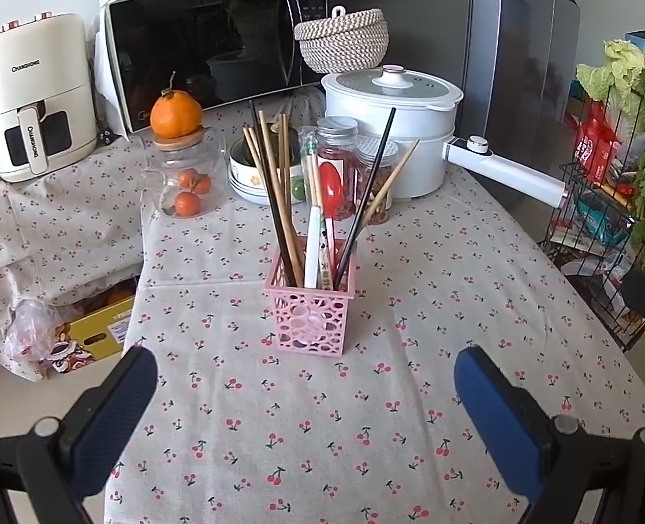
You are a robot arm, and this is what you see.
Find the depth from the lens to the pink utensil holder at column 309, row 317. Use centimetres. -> 32.2 centimetres.
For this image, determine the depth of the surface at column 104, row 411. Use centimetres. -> 7.2 centimetres.
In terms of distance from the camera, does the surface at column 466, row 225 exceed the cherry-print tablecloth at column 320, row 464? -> Yes.
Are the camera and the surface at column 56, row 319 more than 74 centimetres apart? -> No.
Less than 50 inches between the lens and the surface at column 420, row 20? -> Yes.
